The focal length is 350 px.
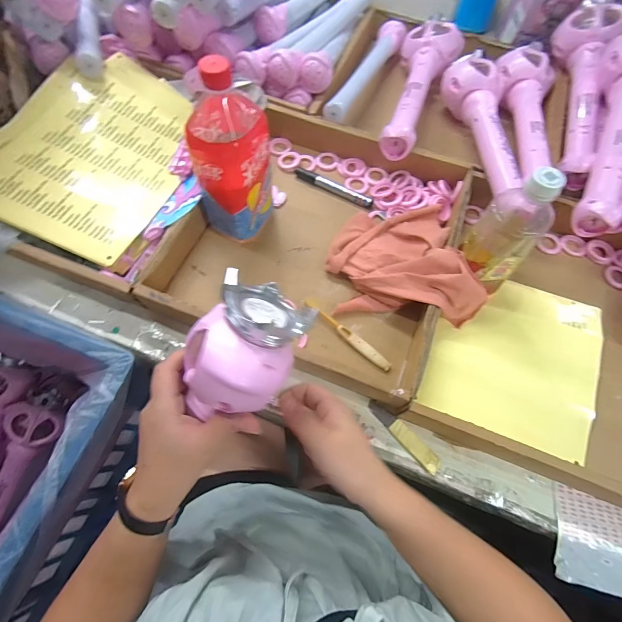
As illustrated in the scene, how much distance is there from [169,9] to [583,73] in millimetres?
629

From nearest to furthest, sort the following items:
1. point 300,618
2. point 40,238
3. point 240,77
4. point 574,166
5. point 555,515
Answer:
point 300,618 → point 555,515 → point 40,238 → point 574,166 → point 240,77

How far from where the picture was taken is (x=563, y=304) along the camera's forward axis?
1.546 ft

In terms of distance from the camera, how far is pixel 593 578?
1.212ft

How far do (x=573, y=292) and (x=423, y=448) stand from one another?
0.319 m

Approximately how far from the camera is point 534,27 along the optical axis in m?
0.654

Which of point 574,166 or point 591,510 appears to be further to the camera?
point 574,166

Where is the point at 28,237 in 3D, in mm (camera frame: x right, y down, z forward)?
(-356, -93, 440)

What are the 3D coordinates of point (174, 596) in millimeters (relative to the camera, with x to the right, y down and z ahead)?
(-104, 217, 266)

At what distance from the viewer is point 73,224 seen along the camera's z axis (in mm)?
447

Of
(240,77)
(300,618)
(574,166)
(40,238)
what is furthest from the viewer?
(240,77)

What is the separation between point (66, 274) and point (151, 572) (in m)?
0.340

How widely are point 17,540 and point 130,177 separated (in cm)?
43.9

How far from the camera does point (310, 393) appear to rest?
0.325 meters

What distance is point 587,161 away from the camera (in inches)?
19.12

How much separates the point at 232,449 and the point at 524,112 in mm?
688

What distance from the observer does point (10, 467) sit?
637mm

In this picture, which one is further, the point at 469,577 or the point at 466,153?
the point at 466,153

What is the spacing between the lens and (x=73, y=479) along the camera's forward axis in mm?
372

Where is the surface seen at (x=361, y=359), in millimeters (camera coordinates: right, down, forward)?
(63, 61, 439)

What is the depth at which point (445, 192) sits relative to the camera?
1.738ft

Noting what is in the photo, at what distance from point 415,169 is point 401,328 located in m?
0.328
